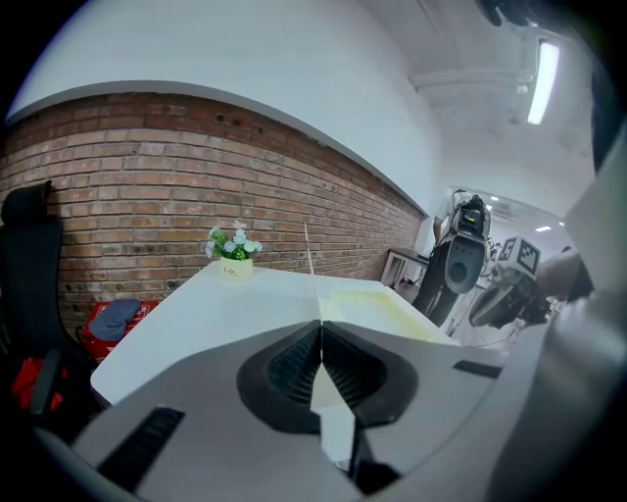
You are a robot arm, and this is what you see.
The folder at pixel column 381, row 310 and point column 431, row 176: which is further from the camera?
=> point column 431, row 176
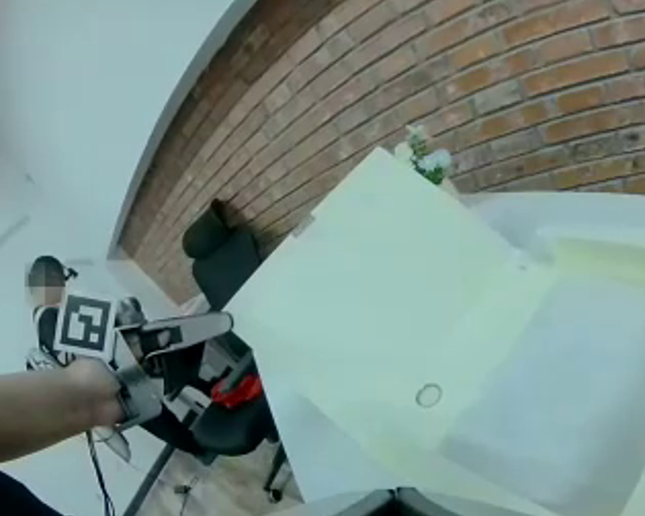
The folder at pixel column 496, row 351 and point column 164, row 488: which is further from the camera?
=> point column 164, row 488
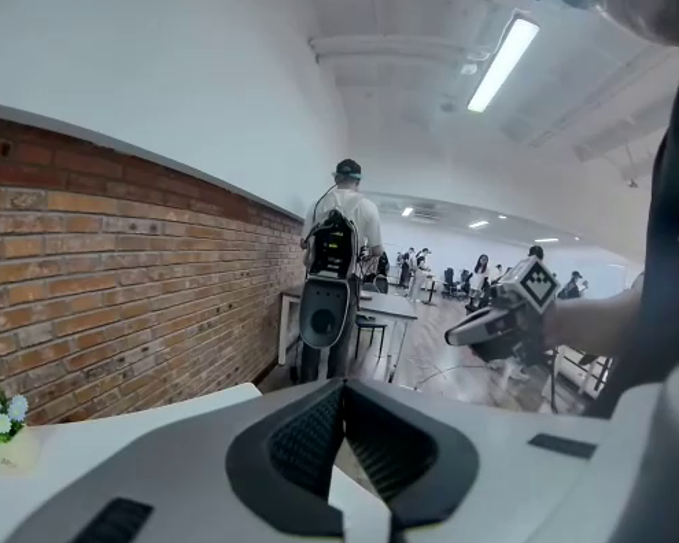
Point column 179, row 279 and the backpack rig at pixel column 336, row 233: which is further from the camera?
=> backpack rig at pixel column 336, row 233
